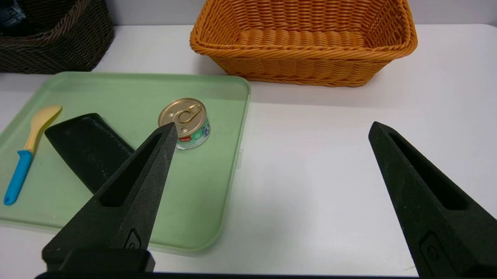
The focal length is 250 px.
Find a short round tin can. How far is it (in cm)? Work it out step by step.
Pixel: (185, 112)
Opposite edges: (171, 102), (203, 142)
Apparent size = √((203 - 171)² + (142 - 102)²) = 51 px
Physical size ≈ 7.3 cm
Depth = focal length × physical size / apparent size = 250 × 7.3 / 51 = 35.8 cm
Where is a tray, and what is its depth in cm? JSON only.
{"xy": [128, 97], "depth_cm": 42.2}
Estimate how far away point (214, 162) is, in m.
0.334
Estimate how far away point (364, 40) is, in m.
0.420
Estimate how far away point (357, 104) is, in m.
0.366
